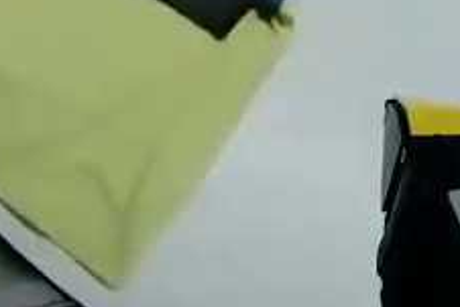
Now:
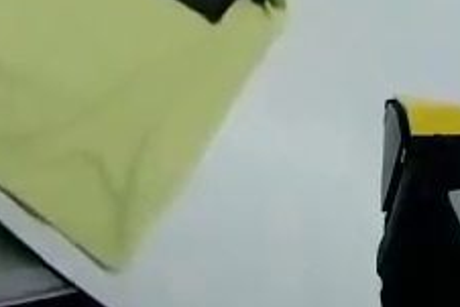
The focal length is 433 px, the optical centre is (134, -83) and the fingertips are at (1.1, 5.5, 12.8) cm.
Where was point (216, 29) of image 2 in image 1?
[222, 45]
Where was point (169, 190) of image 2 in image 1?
[175, 204]
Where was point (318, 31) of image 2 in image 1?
[327, 45]
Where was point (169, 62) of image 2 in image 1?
[175, 76]
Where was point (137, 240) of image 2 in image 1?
[140, 255]
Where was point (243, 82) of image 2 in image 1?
[249, 99]
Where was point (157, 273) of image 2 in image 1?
[159, 287]
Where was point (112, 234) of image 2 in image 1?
[114, 250]
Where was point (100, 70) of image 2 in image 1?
[105, 84]
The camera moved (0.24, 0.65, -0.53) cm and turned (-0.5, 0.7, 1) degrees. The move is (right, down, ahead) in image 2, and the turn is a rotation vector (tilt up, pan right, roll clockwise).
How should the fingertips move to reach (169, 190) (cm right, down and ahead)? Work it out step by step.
Match in image 1: (175, 204)
Lens distortion: too large to triangulate
Depth by eye ≈ 23.0 cm
Right of the camera ≈ 2.2 cm
Down from the camera ≈ 17.0 cm
Offset = (right, down, depth) − fingertips = (2.2, 17.0, 23.0) − (1.1, 5.5, 12.8) = (1.1, 11.5, 10.2) cm
Between the fingers? no
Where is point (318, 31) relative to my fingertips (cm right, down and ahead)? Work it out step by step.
Match in image 1: (327, 45)
Lens distortion: too large to triangulate
Depth by eye ≈ 31.0 cm
Right of the camera ≈ 14.4 cm
Down from the camera ≈ 9.0 cm
Offset = (right, down, depth) − fingertips = (14.4, 9.0, 31.0) − (1.1, 5.5, 12.8) = (13.3, 3.5, 18.2) cm
Between the fingers? no
